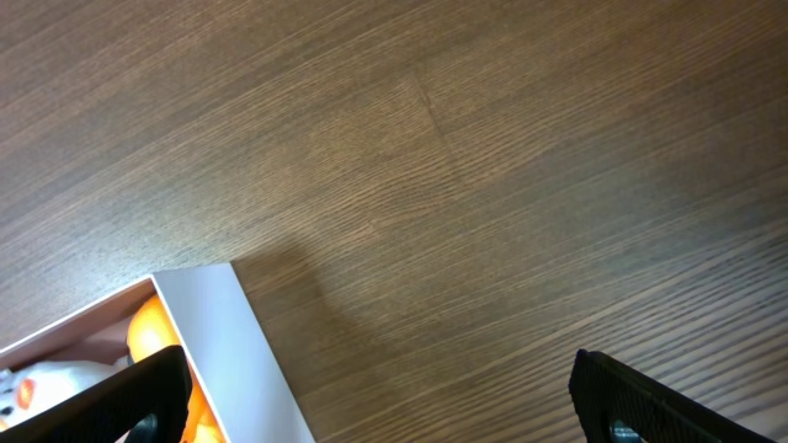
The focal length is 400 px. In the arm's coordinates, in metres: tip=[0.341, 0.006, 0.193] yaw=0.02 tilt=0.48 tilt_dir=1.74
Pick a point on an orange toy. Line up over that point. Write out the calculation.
Orange toy: at (152, 332)
Where the gripper would land: (412, 279)
Gap right in the image ≈ -0.164 m
Gap up in the image ≈ -0.032 m
Image right, in the arm's axes = (cos(yaw), sin(yaw)) = (cos(0.02), sin(0.02)) = (1.000, 0.020)
Image up, in the arm's axes = (-sin(yaw), cos(yaw)) = (-0.020, 1.000)
Move = gap right × image right + gap up × image up = -0.164 × (1.000, 0.020) + (-0.032) × (-0.020, 1.000) = (-0.163, -0.035) m
Target = tip + move = (0.341, 0.006) + (-0.163, -0.035) = (0.178, -0.029) m
Distance to move = √((-0.163)² + (-0.035)²) = 0.167 m
Already lined up (within 0.02 m)? 0.167 ≥ 0.02, so no
